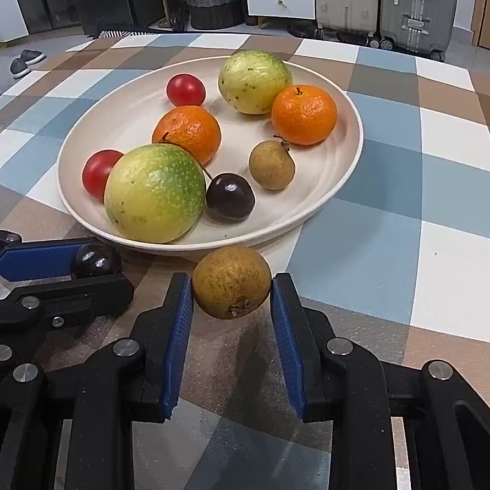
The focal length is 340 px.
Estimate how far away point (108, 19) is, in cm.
182.1
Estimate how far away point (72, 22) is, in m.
2.063
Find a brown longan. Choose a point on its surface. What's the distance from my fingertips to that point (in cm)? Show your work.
Where the fingertips would meet: at (233, 295), depth ≈ 12.9 cm
Brown longan: at (232, 282), depth ≈ 11.2 cm
Forward = object depth - fingertip depth = 11.2 - 12.9 = -1.7 cm
Right of the fingertips ≈ -0.1 cm
Down from the fingertips ≈ -0.9 cm
Distance = √(forward² + right² + down²) = √((-1.7)² + (-0.1)² + (-0.9)²) = 1.9 cm
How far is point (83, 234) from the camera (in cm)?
19.1
